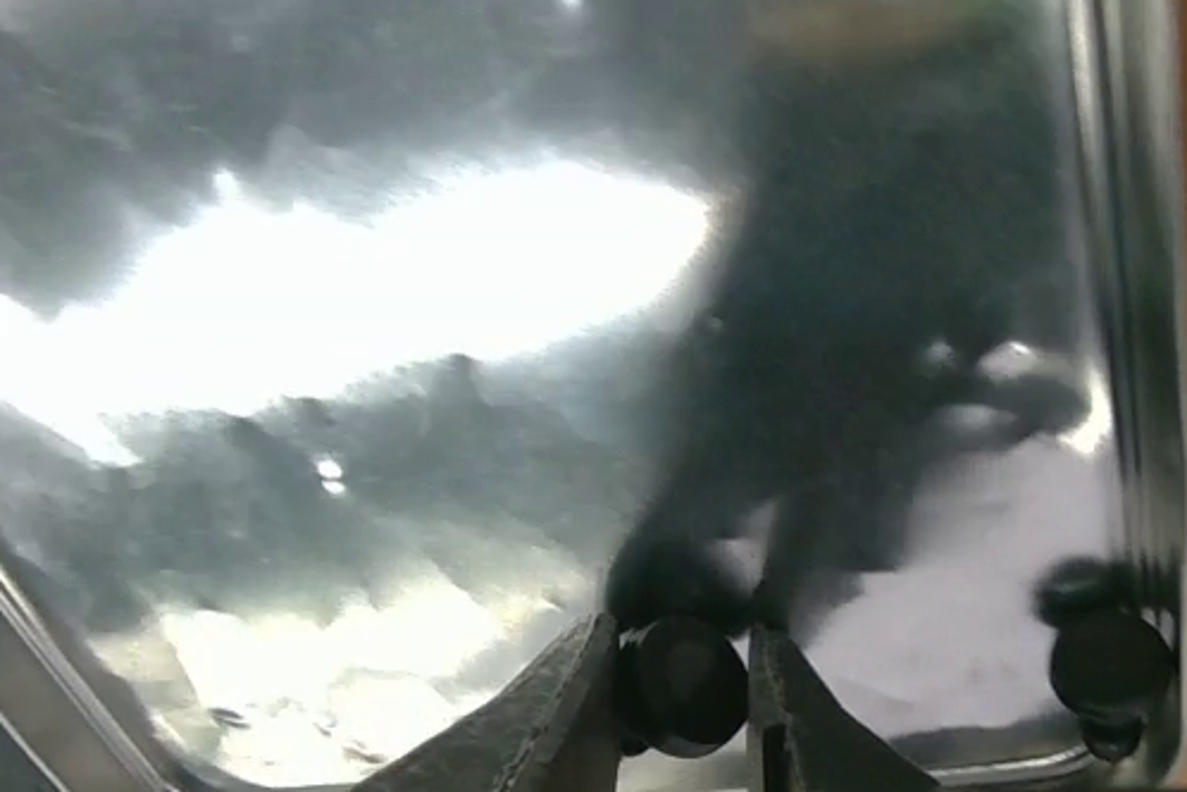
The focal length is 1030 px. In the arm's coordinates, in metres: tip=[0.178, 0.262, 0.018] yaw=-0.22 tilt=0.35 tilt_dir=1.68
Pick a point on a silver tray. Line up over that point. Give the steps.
Silver tray: pixel (318, 313)
Spot straight below the gripper: (680, 645)
Error right in the picture ≈ -0.046 m
Error up in the picture ≈ 0.049 m
Picture right, in the arm's axes = (cos(yaw), sin(yaw)) = (cos(-0.22), sin(-0.22)) = (0.976, -0.218)
Picture up, in the arm's axes = (-sin(yaw), cos(yaw)) = (0.218, 0.976)
Move = error right × picture right + error up × picture up = -0.046 × (0.976, -0.218) + 0.049 × (0.218, 0.976) = (-0.034, 0.058) m
Goal = tip + move = (0.178, 0.262) + (-0.034, 0.058) = (0.144, 0.320) m
Length of the move = √((-0.034)² + 0.058²) = 0.067 m
Lined up already (within 0.02 m)? 0.067 ≥ 0.02, so no
